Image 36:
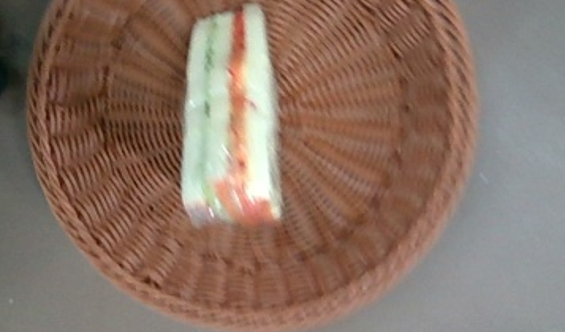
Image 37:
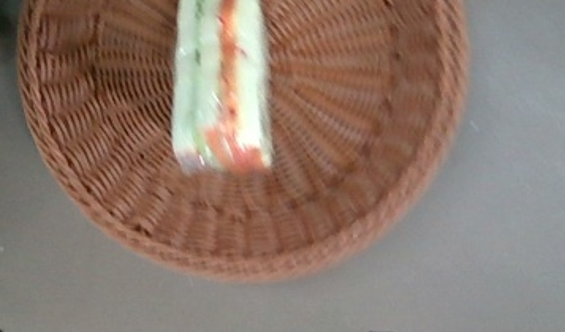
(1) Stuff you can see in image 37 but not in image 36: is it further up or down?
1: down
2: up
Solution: 1
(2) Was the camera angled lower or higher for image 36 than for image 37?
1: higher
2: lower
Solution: 1
